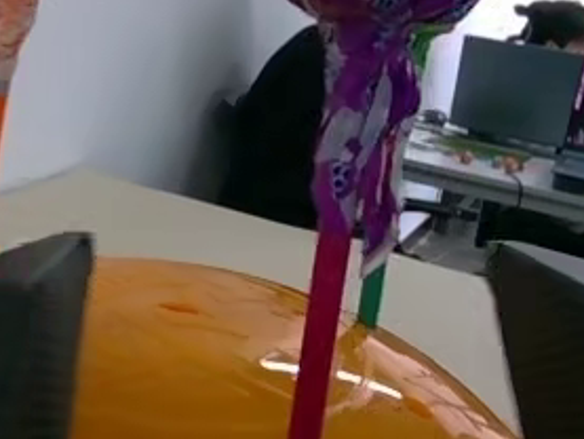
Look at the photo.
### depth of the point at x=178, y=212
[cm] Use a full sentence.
Relative to the camera, the point at x=178, y=212 sits at a depth of 89.4 cm.

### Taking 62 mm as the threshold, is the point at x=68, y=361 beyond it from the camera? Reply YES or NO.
YES

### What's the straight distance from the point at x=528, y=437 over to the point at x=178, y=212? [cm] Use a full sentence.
The real-world distance between the point at x=528, y=437 and the point at x=178, y=212 is approximately 81.2 cm.

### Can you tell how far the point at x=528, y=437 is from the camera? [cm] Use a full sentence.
Along the camera's viewing axis, the point at x=528, y=437 is 9.7 cm out.

